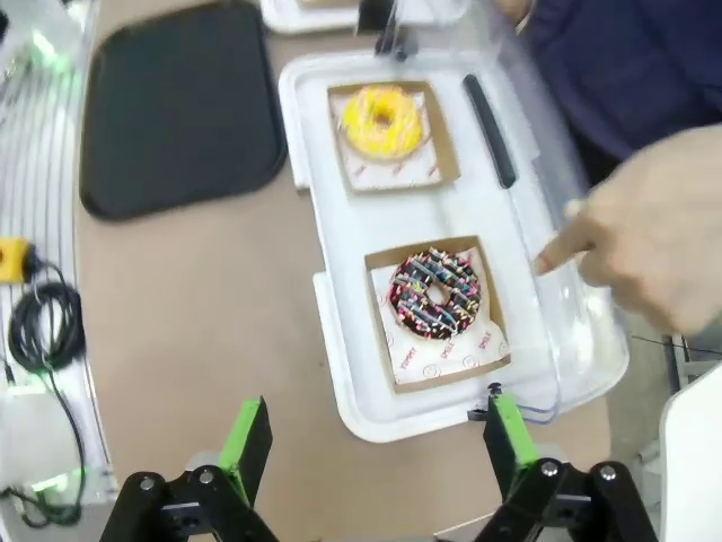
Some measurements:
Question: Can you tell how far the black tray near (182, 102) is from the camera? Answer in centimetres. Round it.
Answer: Roughly 46 cm from the viewpoint.

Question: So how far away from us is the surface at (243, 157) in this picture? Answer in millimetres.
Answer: Maybe 447 mm.

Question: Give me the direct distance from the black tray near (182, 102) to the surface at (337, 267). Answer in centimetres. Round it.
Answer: Estimated: 30 cm.

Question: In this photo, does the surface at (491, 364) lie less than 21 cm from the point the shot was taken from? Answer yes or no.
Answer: no

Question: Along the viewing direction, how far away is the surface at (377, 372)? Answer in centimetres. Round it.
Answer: 40 cm, roughly.

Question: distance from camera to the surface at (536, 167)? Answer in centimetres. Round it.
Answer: 47 cm.

